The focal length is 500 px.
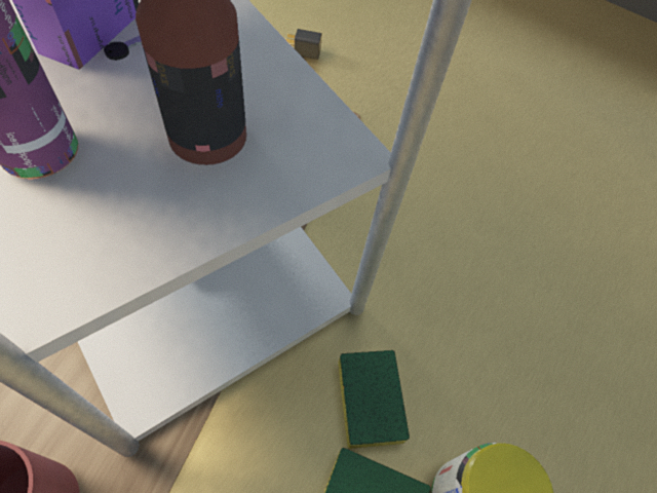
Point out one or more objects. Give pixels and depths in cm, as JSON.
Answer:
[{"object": "key", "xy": [120, 48], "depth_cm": 42.0}, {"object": "charger", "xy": [306, 43], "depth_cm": 81.8}, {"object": "sponge", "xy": [373, 400], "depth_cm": 53.1}]

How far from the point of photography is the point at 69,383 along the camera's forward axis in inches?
21.15

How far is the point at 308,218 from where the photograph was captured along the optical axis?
36.3cm

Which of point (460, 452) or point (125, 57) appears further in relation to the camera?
point (460, 452)

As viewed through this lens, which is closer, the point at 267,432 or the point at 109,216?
the point at 109,216

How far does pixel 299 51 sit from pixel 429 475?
661 mm

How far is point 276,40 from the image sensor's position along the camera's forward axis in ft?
1.467

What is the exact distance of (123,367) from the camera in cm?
53.5

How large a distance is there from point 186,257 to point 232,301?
0.870 ft

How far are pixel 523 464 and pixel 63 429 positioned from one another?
44.7cm

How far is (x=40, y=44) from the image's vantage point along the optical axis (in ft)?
1.314

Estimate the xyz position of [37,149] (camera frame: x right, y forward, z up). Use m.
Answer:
(-0.189, 0.325, 0.063)

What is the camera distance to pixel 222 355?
55.1 centimetres

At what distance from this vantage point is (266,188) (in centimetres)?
36.1

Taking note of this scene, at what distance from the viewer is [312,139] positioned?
1.278 feet

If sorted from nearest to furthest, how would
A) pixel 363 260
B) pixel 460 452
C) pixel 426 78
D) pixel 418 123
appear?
pixel 426 78 < pixel 418 123 < pixel 363 260 < pixel 460 452

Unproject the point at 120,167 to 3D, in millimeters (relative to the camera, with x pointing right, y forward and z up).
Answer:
(-149, 360, 56)

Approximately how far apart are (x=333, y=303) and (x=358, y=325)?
0.042m
